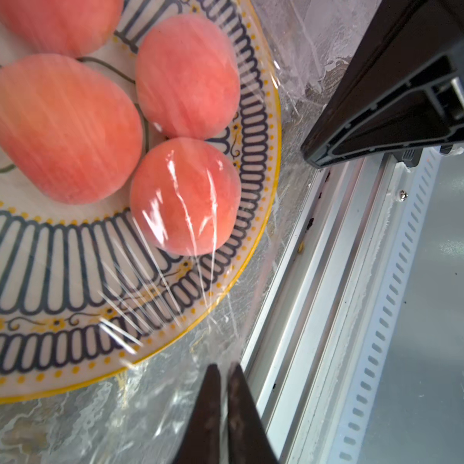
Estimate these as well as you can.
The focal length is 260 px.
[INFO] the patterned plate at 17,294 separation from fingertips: 3.4 in
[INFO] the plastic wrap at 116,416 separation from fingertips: 3.2 in
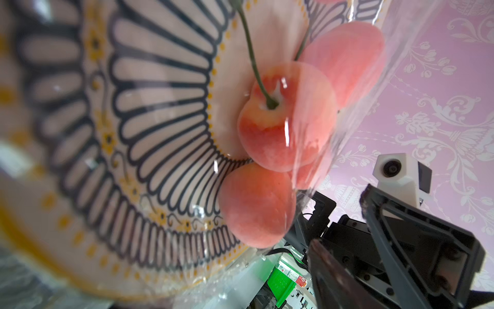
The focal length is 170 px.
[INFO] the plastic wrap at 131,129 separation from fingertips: 3.1 in
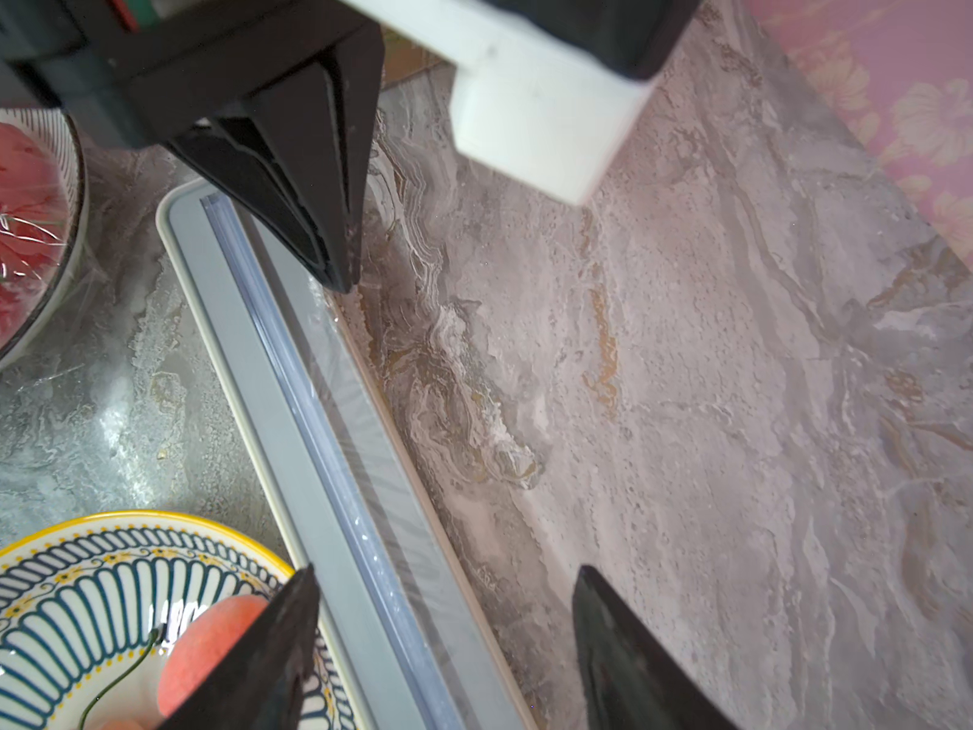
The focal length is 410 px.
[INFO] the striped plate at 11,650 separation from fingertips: 8.6 in
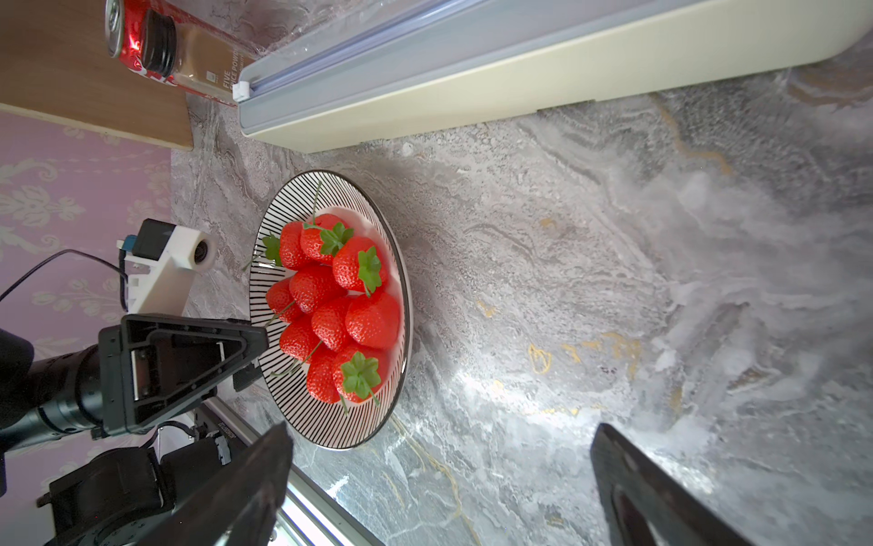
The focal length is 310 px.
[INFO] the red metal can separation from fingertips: 15.3 in
